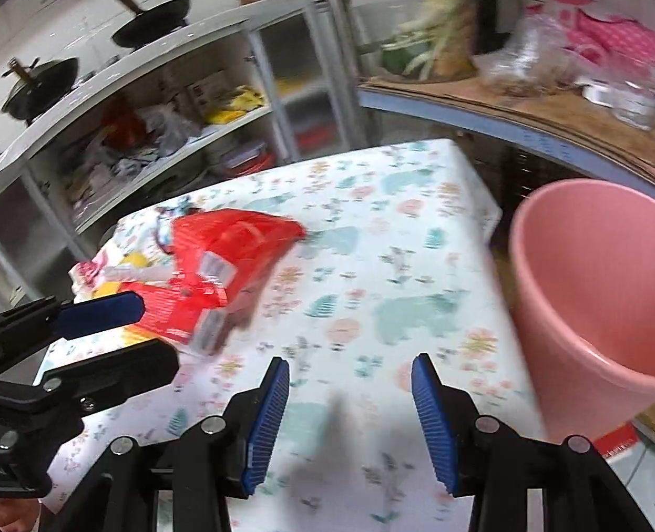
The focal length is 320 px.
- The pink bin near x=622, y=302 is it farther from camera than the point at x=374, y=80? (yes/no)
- No.
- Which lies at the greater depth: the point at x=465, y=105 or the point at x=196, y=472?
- The point at x=465, y=105.
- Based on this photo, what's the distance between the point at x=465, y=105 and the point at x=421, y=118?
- 0.102 m.
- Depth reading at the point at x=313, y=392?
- 0.192 m.
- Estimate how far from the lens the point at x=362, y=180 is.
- 0.349 m.
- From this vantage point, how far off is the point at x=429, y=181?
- 0.308 m.
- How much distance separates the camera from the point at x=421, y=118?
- 0.479 m.
